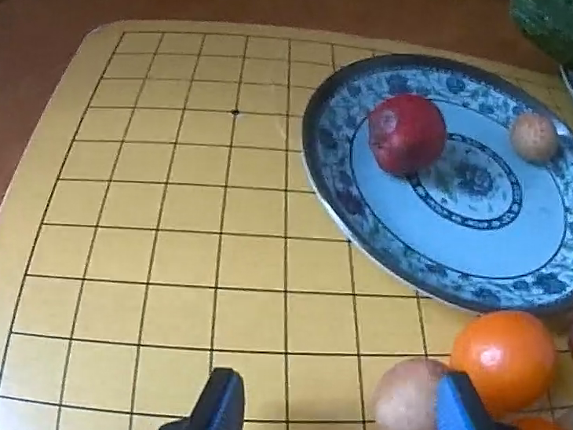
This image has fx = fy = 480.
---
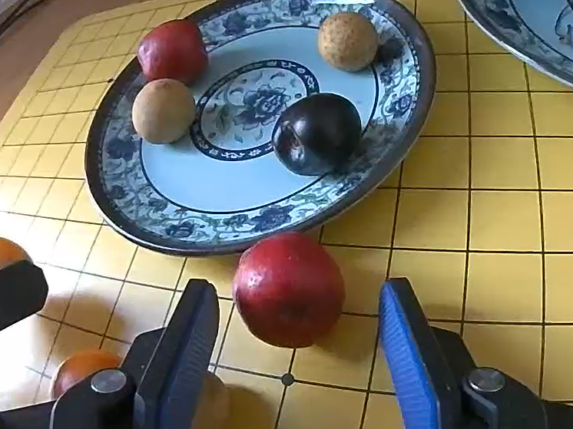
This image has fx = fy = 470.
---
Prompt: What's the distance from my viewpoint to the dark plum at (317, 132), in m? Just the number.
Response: 0.143

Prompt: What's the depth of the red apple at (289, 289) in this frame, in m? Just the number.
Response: 0.114

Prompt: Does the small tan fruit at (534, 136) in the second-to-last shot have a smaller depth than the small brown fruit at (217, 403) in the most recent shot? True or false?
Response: False

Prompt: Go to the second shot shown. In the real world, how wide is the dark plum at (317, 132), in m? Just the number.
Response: 0.030

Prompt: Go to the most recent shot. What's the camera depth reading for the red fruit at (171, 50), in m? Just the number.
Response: 0.194

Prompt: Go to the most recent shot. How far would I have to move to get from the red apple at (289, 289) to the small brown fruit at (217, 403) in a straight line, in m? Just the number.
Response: 0.037

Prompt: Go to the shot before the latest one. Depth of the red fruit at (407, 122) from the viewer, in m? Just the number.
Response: 0.178

